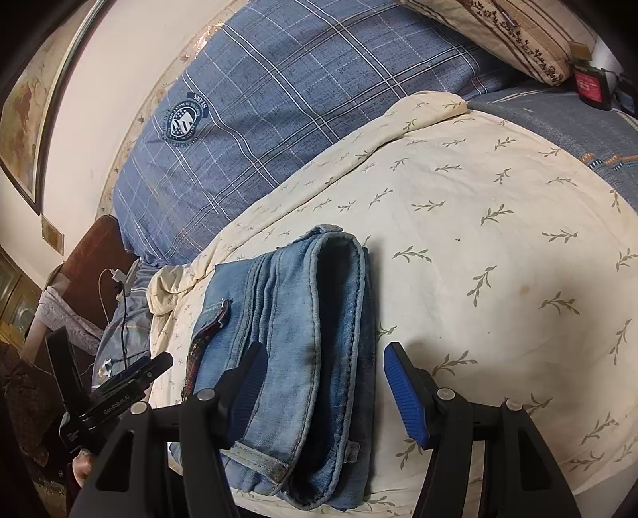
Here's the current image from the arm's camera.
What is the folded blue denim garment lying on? It is lying on a cream fabric with a leaf print.
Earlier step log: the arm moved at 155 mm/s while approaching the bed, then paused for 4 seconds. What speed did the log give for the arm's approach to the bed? The arm approached the bed at 155 mm/s.
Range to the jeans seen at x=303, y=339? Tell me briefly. 5.7in, roughly.
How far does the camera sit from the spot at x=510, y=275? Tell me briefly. It's 4.4in away.
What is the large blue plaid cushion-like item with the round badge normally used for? Resting the head on
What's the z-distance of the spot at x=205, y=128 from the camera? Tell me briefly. I'd say 16.7in.
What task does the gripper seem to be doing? It seems to be folding or handling a piece of clothing on a bed.
